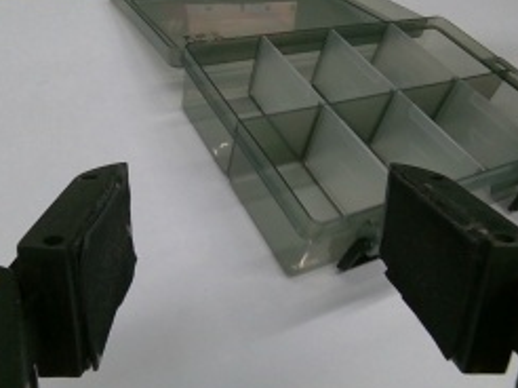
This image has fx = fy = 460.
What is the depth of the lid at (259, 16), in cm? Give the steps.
Real span ≈ 20.7 cm
Opposite edges: (134, 22), (408, 9)
Span in the image = √((408 - 134)² + (22 - 9)²) = 274 px
Distance from the camera = focal length × real span / span in the image = 460 × 20.7 / 274 = 34.8 cm
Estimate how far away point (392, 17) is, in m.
0.36
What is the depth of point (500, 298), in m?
0.07
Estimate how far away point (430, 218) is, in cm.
8.7
